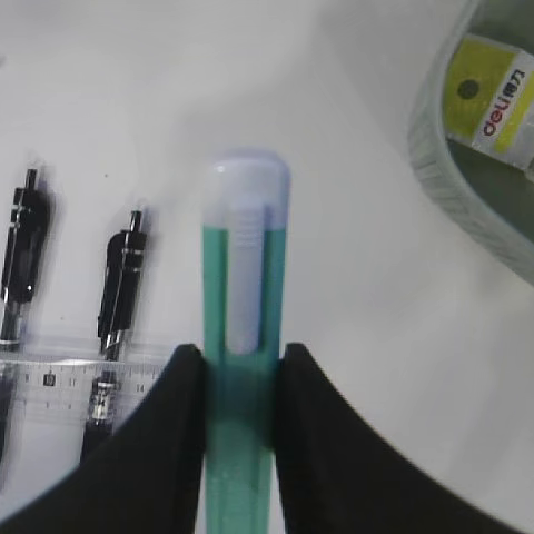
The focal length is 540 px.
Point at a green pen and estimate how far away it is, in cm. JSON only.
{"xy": [248, 180], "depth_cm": 9.4}
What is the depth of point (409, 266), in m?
0.234
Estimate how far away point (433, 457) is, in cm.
23.5
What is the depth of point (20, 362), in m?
0.243
